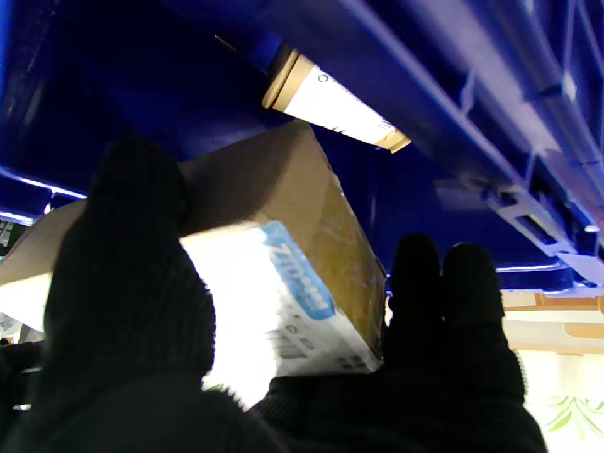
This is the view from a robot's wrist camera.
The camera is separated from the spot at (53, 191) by 0.18 meters.
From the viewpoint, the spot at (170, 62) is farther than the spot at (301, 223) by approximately 0.13 meters.
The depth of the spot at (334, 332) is 0.10 meters.
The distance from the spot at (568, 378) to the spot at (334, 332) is 0.50 meters.
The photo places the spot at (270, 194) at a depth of 0.08 meters.
